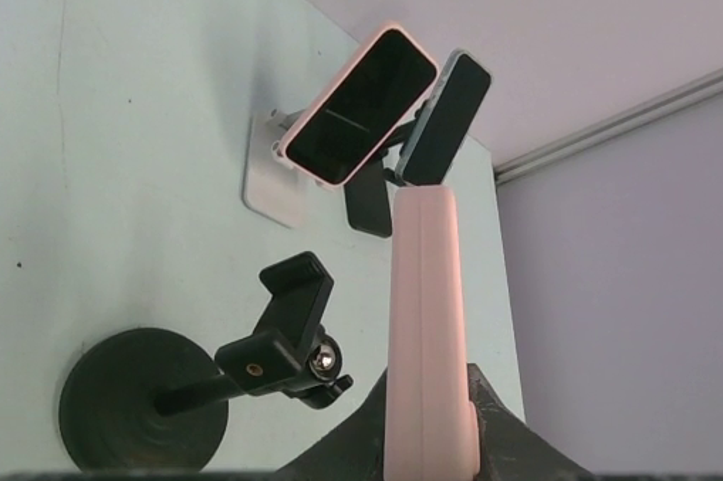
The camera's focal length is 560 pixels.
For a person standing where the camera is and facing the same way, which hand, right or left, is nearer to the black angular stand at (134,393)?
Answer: left
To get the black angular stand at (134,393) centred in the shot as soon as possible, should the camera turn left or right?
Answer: left
